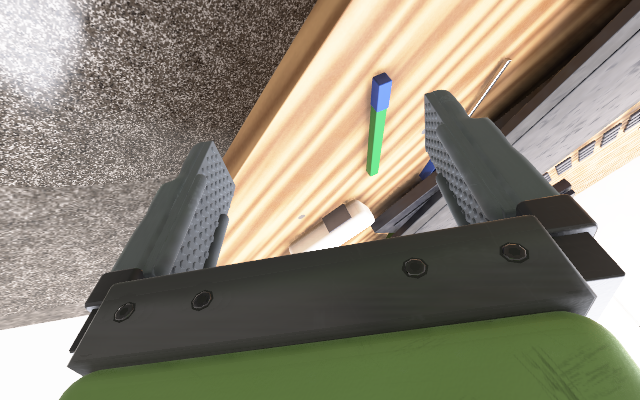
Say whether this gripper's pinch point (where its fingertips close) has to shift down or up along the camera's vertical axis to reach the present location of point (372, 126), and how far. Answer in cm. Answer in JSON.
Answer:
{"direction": "up", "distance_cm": 8.8}

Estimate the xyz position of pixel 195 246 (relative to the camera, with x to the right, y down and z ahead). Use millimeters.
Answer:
(-45, 17, 117)

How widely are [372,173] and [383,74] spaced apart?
0.707ft

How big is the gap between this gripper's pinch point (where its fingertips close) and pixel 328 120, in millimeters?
322

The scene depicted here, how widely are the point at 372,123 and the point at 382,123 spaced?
1.5 cm

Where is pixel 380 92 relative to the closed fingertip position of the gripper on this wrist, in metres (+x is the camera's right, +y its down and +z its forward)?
(0.080, -0.117, 0.278)

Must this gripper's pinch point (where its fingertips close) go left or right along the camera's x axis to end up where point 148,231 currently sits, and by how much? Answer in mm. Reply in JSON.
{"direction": "left", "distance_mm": 56}

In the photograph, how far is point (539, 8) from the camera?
0.46 m

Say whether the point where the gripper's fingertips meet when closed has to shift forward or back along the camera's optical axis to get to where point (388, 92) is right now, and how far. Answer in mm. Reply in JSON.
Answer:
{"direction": "forward", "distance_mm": 285}

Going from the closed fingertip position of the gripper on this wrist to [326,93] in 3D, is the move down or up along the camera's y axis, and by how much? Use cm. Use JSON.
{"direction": "up", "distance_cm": 11.1}

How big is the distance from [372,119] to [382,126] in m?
0.02

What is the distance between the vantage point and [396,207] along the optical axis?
2.470ft

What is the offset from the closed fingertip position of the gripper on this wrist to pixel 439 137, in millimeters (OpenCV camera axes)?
(42, 4, -37)

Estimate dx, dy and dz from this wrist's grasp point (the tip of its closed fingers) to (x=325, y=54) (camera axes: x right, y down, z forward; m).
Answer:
(0.006, -0.139, 0.216)

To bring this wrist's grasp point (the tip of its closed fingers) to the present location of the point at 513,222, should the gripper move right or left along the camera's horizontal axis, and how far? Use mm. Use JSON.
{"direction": "right", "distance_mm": 38}

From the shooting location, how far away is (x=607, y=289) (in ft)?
0.21

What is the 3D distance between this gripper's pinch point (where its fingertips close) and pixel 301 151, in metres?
0.34

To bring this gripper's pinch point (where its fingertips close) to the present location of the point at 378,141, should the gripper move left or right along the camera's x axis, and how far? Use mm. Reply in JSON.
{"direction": "right", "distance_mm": 95}

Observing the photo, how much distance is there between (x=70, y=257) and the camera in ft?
5.35

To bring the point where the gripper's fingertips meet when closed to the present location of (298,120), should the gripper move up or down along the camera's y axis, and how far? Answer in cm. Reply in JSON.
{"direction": "up", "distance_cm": 8.1}
